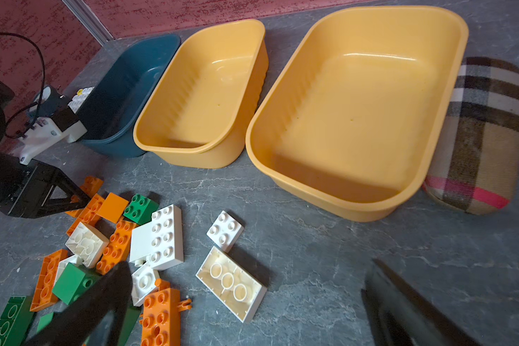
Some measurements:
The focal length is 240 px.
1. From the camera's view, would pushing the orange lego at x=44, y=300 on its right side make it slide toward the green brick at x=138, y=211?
No
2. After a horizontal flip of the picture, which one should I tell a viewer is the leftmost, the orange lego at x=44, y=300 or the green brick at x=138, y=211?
The green brick
